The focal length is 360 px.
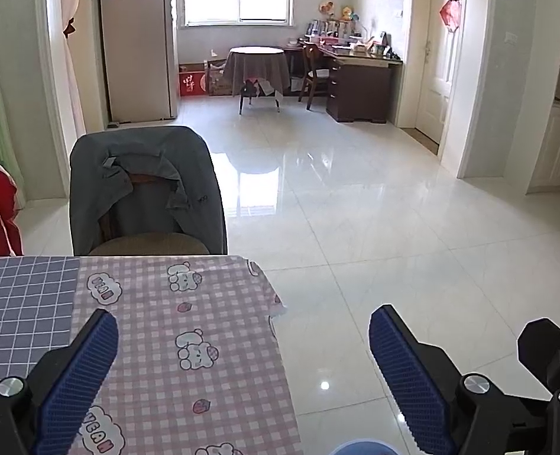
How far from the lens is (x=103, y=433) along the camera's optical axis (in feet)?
1.311

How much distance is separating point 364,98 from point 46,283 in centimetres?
374.3

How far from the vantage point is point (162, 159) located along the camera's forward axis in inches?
45.64

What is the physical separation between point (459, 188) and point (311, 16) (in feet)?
10.716

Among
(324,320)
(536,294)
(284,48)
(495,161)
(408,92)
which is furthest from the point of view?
(284,48)

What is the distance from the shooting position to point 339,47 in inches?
153.31

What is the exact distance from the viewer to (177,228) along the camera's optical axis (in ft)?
4.333

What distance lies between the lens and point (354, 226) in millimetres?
2176

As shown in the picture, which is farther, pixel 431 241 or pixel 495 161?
pixel 495 161

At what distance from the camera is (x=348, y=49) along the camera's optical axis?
148.40 inches

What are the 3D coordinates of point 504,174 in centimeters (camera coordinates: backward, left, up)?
(-301.5, -217.3, 47.6)

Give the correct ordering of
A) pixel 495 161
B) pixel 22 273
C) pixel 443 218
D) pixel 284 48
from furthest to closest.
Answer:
1. pixel 284 48
2. pixel 495 161
3. pixel 443 218
4. pixel 22 273

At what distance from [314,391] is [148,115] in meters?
3.275

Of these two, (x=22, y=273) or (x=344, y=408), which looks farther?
(x=344, y=408)

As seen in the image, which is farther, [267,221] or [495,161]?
[495,161]

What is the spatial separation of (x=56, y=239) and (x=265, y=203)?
4.332 feet

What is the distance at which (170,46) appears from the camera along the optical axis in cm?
322.0

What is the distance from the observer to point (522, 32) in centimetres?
223.1

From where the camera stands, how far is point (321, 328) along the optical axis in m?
1.515

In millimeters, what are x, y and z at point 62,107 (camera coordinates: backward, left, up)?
(-1979, 1403, 781)

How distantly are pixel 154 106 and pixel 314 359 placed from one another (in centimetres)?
313.6

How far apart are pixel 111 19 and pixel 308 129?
2.283 meters

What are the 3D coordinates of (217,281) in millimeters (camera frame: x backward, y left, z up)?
(-679, 117, -103)
